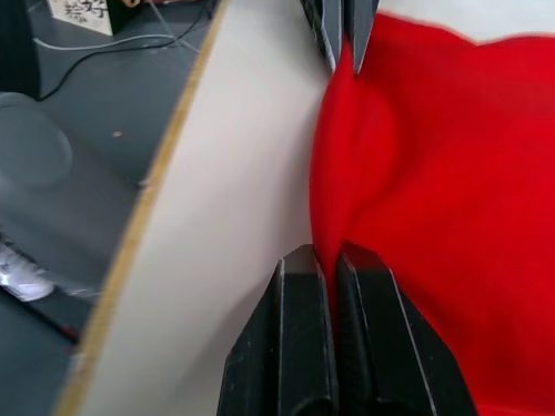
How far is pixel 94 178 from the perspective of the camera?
13.35 inches

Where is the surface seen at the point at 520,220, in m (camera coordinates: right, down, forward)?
(0.065, 0.003, 0.113)

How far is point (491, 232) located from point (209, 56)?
0.399 feet

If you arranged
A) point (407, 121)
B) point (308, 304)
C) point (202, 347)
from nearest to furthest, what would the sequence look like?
point (308, 304)
point (202, 347)
point (407, 121)

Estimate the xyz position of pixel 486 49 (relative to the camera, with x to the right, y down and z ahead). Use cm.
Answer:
(8.5, -6.5, 17.4)

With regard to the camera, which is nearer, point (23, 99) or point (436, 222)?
point (436, 222)

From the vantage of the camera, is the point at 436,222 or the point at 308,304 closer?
the point at 308,304

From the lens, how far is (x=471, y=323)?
9.1 centimetres

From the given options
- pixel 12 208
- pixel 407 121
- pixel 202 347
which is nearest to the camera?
pixel 202 347

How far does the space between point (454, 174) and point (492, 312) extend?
0.042 metres

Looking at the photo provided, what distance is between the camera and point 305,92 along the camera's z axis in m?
0.163

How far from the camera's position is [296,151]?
0.458ft

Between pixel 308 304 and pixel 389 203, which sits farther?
pixel 389 203

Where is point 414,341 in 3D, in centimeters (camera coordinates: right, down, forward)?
(2.0, 2.0, 6.2)

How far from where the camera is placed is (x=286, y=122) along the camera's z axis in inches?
5.91

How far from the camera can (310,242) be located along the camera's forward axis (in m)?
0.112

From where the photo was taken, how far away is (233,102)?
0.156 meters

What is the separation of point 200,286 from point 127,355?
0.022 metres

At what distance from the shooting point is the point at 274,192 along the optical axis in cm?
12.7

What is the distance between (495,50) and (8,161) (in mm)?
274

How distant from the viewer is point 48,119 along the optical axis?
1.000ft

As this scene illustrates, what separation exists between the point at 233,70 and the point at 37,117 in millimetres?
190

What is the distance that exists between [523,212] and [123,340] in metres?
0.107
